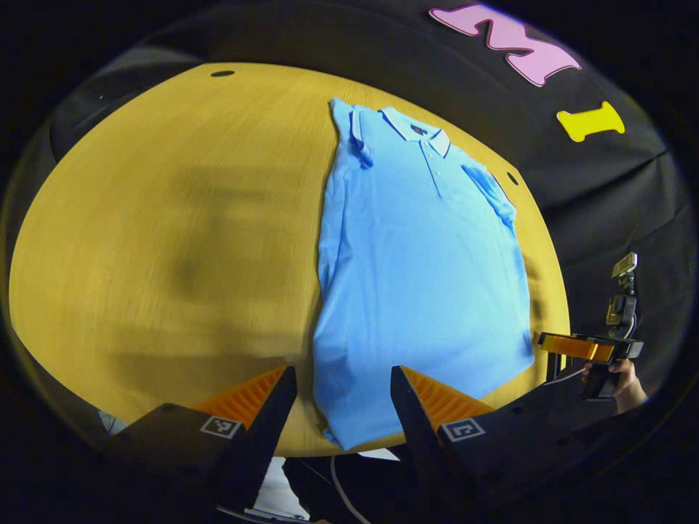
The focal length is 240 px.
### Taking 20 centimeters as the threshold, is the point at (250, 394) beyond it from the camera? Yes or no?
No.

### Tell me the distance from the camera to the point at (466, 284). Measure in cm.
Roughly 24.6 centimeters.

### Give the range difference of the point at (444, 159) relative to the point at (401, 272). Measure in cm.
15.4 centimeters behind.

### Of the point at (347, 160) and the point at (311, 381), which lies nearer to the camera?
Should be the point at (311, 381).

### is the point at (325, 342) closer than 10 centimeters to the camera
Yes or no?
No.

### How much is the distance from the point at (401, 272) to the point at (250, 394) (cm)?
They're about 16.8 centimeters apart.

